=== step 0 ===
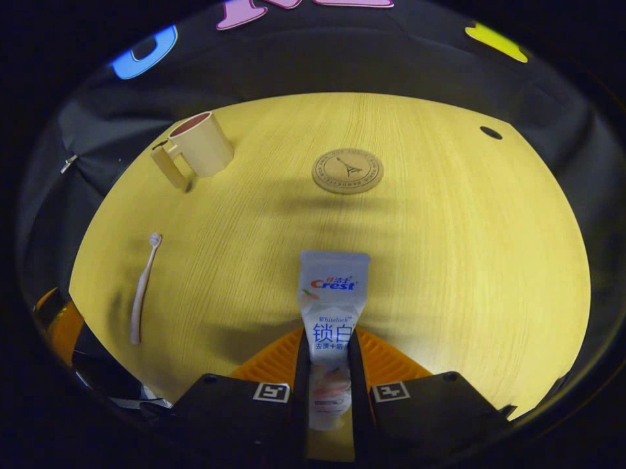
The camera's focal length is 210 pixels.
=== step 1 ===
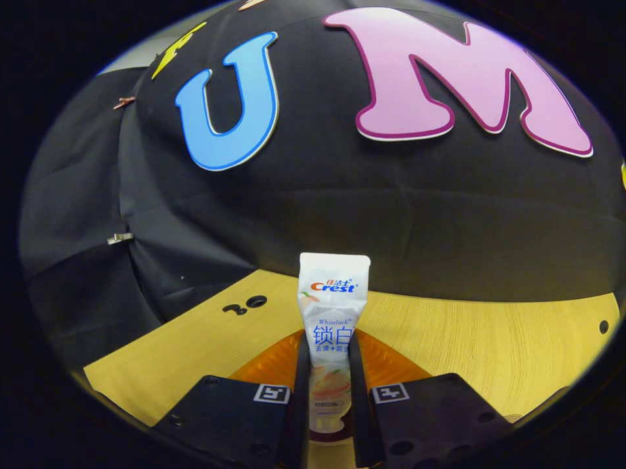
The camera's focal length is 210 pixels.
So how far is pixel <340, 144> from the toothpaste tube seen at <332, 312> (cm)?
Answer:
23.8 cm
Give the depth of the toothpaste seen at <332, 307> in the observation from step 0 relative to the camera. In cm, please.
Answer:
11.8 cm
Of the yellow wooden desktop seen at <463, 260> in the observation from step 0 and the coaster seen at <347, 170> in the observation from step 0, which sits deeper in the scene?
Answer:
The coaster
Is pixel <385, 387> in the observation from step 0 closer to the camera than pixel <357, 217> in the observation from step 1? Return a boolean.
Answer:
True
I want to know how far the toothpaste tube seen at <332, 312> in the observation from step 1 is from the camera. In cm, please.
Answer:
11.4 cm
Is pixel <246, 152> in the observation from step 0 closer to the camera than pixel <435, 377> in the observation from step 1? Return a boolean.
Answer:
False
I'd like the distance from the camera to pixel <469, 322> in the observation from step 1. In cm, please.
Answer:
25.3 cm
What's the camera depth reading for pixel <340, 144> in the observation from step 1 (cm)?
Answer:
25.7 cm
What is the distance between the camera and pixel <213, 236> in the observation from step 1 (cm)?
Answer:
54.6 cm
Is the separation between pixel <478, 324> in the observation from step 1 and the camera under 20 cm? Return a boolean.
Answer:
False
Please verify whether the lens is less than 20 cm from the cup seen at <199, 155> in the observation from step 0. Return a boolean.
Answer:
False
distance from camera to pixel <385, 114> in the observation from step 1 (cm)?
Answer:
20.3 cm
